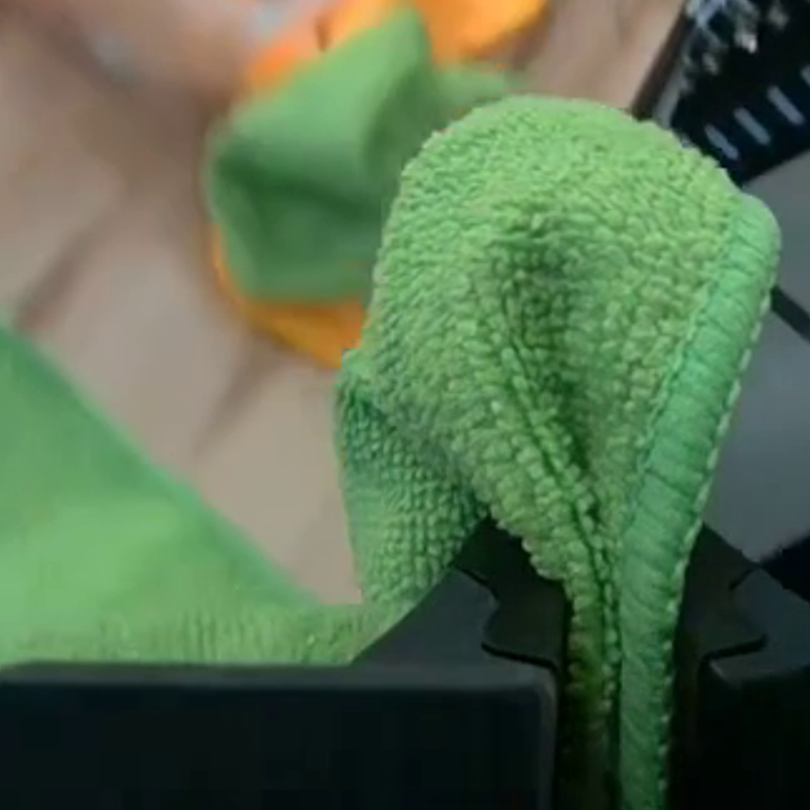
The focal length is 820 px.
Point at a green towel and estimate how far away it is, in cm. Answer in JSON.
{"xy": [314, 146], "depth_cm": 35.7}
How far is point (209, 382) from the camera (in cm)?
41.5
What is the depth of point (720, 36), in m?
0.79
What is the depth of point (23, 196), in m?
0.39
